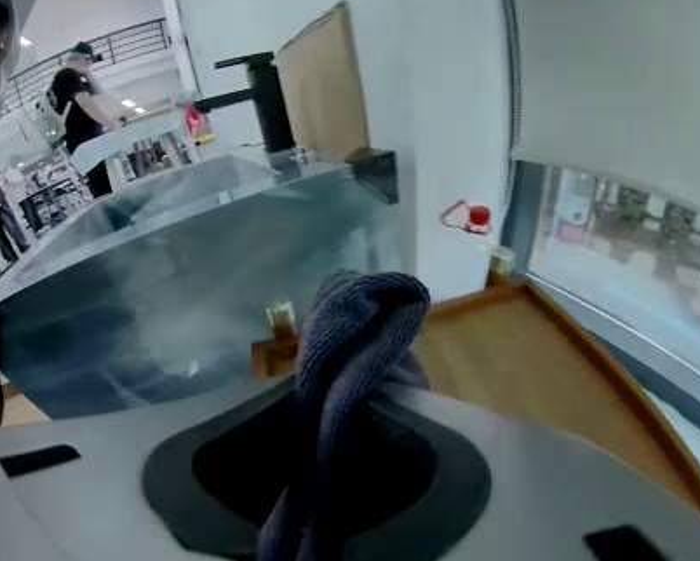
Prompt: I'd like the distance from the camera to the spot at <333, 49>.
Response: 11.3 inches

Prompt: distance camera the spot at <279, 319>
Response: 8.8 inches

Prompt: What's the camera depth reading for the spot at <434, 305>?
Response: 9.9 inches

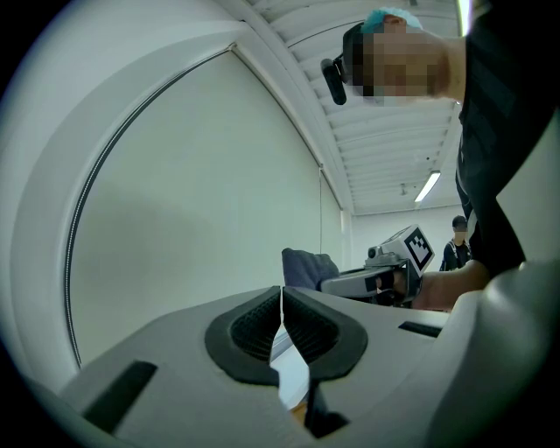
Prompt: I'd like the distance from the camera to the spot at <203, 113>.
Response: 17.6 inches

Prompt: distance camera the spot at <207, 126>
Response: 18.5 inches

Prompt: What's the camera depth reading for the spot at <227, 257>?
Response: 19.5 inches

